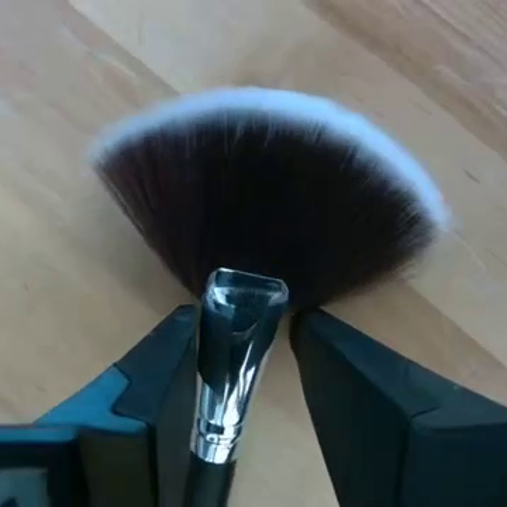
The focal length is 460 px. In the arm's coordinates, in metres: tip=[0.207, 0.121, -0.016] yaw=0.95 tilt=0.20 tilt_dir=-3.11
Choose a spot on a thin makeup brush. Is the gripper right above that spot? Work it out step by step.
Thin makeup brush: pixel (279, 202)
Where the gripper would land: (257, 326)
Error right in the image ~ 0.004 m
Error up in the image ~ 0.031 m
Image right, in the arm's axes = (cos(yaw), sin(yaw)) = (cos(0.95), sin(0.95)) = (0.582, 0.813)
Image up, in the arm's axes = (-sin(yaw), cos(yaw)) = (-0.813, 0.582)
Move = error right * image right + error up * image up = 0.004 * (0.582, 0.813) + 0.031 * (-0.813, 0.582) = (-0.023, 0.021) m
Goal = tip + move = (0.207, 0.121) + (-0.023, 0.021) = (0.184, 0.142) m
Length of the move = sqrt((-0.023)**2 + 0.021**2) = 0.031 m
Lined up (within 0.02 m)? 0.031 >= 0.02, so no
